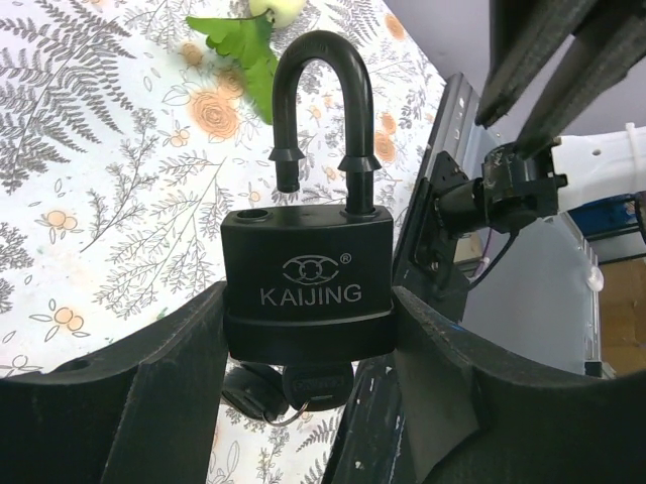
The spot at x=628, y=357 appears at a camera distance of 177.6 centimetres.
Seen from the camera, the spot at x=79, y=275 lies at a depth of 24.6 centimetres.
When the spot at x=460, y=70 and the spot at x=178, y=336 are compared by distance to the camera, the closer is the spot at x=178, y=336.
From where the picture was taken, the spot at x=26, y=108 is about 25.0 centimetres away.
